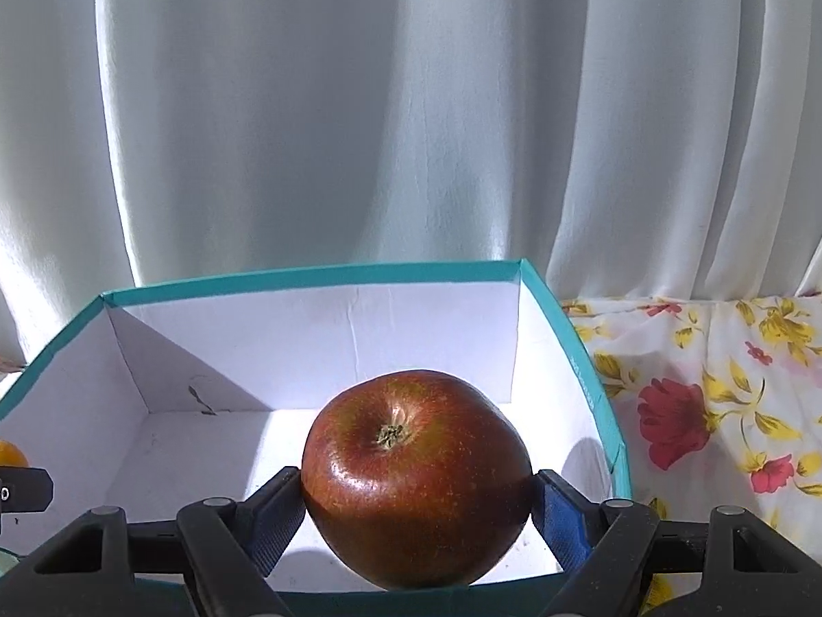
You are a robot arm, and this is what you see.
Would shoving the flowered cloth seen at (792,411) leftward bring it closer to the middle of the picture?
yes
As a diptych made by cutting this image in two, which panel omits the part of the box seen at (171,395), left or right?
right
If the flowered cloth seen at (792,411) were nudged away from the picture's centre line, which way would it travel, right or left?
right
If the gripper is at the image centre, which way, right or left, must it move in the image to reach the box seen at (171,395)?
left
